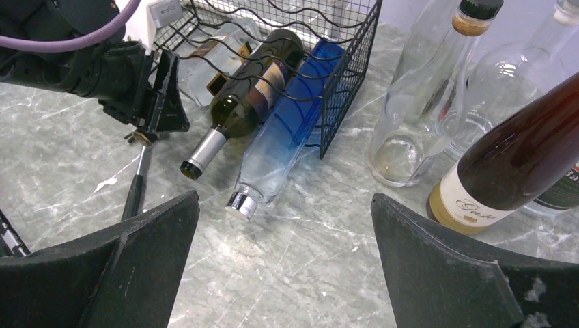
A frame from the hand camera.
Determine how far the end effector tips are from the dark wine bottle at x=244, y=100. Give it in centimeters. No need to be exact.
About 29 centimetres
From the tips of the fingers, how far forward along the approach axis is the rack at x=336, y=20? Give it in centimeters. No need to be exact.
About 40 centimetres
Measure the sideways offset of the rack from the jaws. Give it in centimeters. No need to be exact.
7 centimetres to the right
